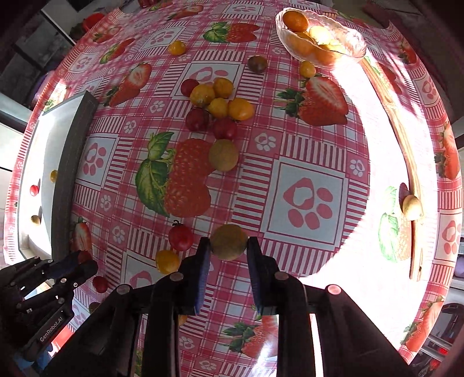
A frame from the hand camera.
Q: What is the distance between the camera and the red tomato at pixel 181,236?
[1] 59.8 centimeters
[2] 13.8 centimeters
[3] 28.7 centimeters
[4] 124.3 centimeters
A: [2] 13.8 centimeters
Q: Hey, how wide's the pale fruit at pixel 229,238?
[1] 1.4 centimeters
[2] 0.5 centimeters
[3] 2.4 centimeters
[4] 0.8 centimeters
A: [3] 2.4 centimeters
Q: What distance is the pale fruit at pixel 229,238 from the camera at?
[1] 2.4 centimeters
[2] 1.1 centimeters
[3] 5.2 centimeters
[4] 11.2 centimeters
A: [4] 11.2 centimeters
